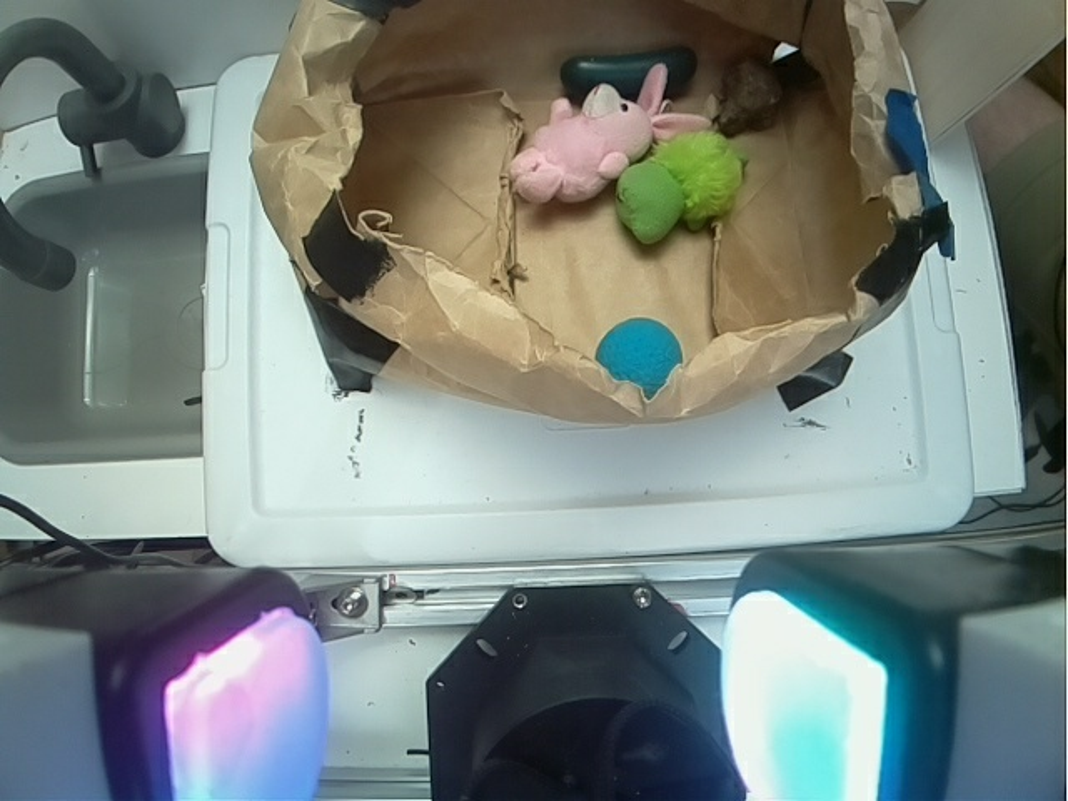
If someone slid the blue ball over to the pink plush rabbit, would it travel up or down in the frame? up
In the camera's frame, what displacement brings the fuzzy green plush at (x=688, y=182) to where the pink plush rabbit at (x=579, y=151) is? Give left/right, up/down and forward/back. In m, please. left by 0.052, up by 0.017, forward by 0.004
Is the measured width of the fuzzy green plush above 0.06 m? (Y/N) N.
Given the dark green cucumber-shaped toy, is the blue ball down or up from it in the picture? down
